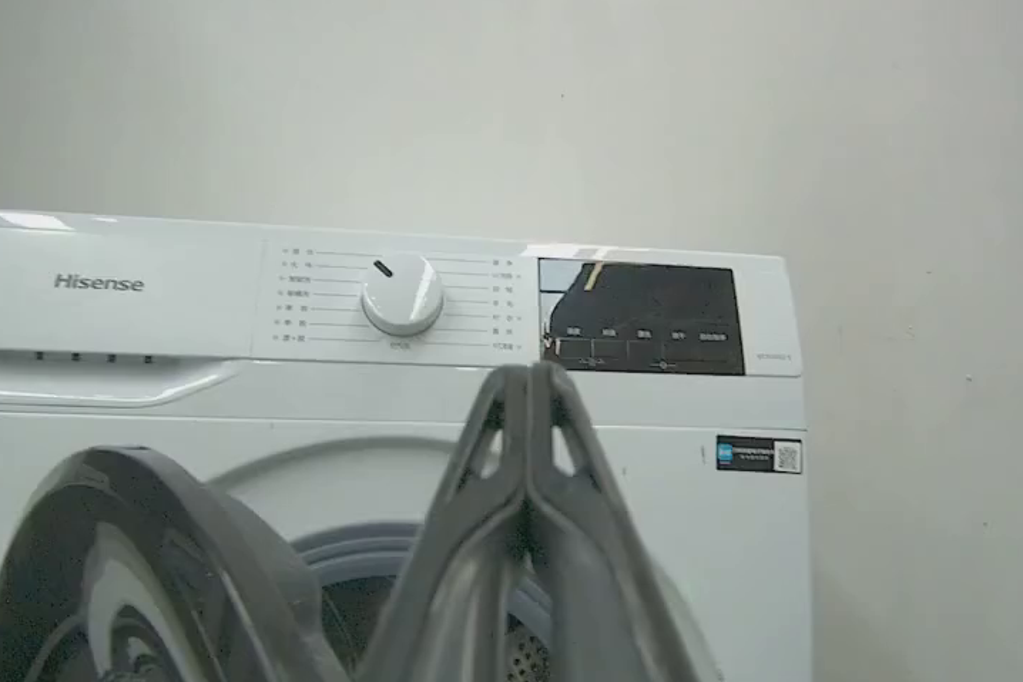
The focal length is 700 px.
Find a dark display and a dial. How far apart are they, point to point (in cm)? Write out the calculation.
Dark display: pixel (643, 318), depth ~ 51.4 cm
Dial: pixel (402, 294), depth ~ 48.7 cm
Offset in the image plane ~ 17.3 cm
Depth offset = 51.4 - 48.7 = 2.7 cm
Straight-line distance = sqrt(offset in the image plane**2 + depth offset**2) = sqrt(17.3**2 + 2.7**2) = 17.5 cm
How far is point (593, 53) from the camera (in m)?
1.086
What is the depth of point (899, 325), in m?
1.106
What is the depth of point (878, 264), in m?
1.112
